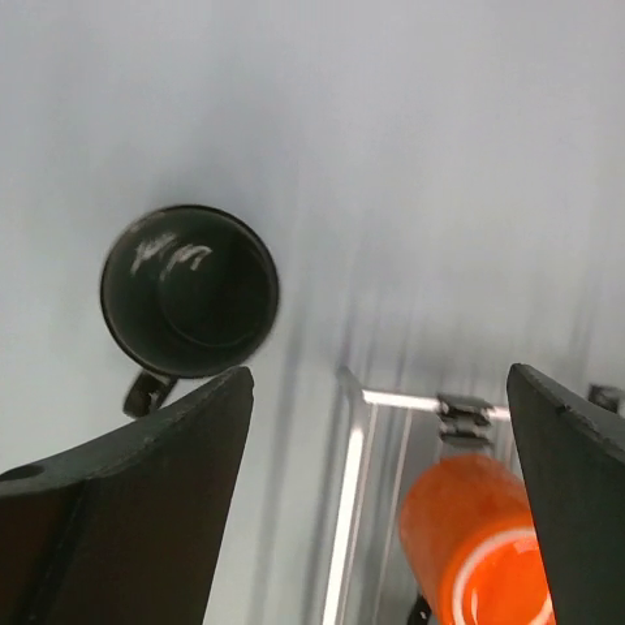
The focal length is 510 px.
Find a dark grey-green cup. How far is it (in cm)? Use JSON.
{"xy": [190, 292], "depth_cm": 33.8}
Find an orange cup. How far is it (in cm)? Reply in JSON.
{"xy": [478, 534], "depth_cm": 25.1}
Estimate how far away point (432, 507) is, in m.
0.29
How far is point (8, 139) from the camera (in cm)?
31.7
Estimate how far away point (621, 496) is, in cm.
7.9
